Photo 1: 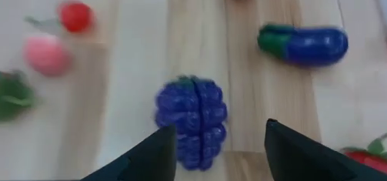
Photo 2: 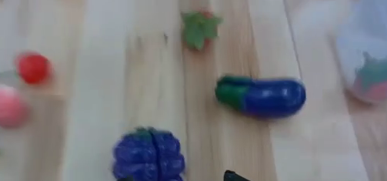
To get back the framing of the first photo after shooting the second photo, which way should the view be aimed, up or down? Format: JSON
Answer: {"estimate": "down"}
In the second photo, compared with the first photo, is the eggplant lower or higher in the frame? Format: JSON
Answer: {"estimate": "lower"}
